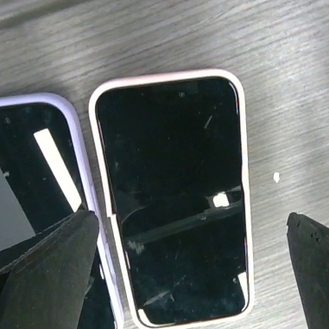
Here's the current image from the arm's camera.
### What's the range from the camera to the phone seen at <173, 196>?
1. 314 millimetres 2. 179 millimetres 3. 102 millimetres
2.

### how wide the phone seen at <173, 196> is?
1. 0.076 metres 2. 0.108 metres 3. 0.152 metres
1.

